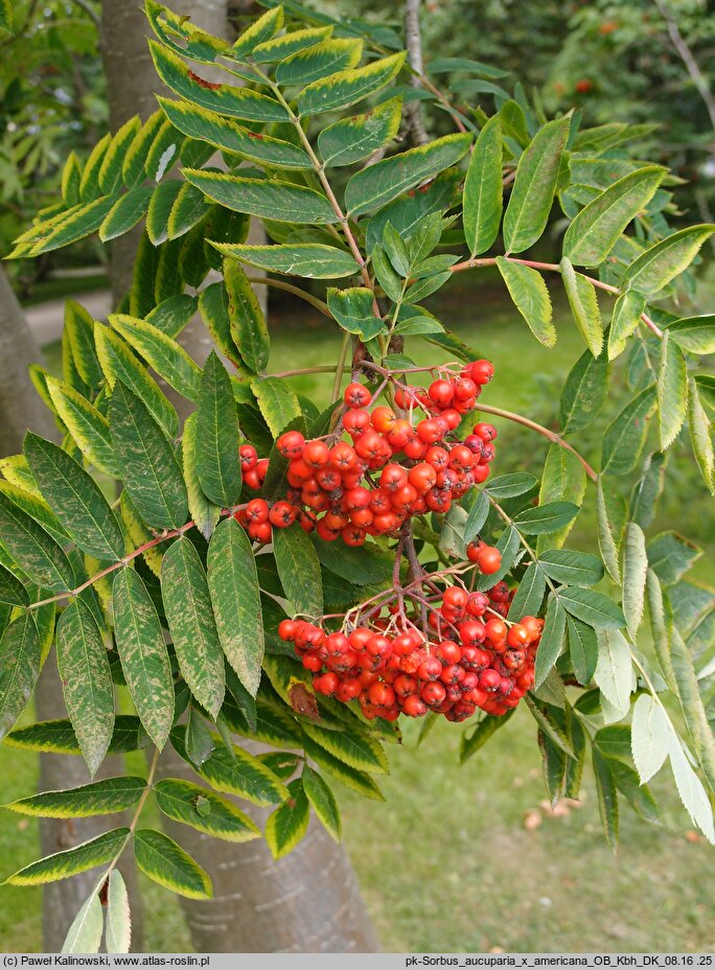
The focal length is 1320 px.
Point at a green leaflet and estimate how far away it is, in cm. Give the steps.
Position in the image: (86, 680)
Opposite edges: (73, 601), (96, 770)
Apparent size = √((96 - 73)² + (770 - 601)²) = 171 px
Real size ≈ 6.5 cm
Depth = focal length · real size / apparent size = 1320 · 6.5 / 171 = 50.2 cm
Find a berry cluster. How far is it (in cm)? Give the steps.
Position in the image: (378, 465)
Opposite edges: (238, 517), (491, 425)
Apparent size = √((491 - 238)² + (517 - 425)²) = 269 px
Real size ≈ 10.2 cm
Depth = focal length · real size / apparent size = 1320 · 10.2 / 269 = 50.1 cm
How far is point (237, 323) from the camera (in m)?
0.549
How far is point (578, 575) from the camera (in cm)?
54.3
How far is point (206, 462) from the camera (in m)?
0.502
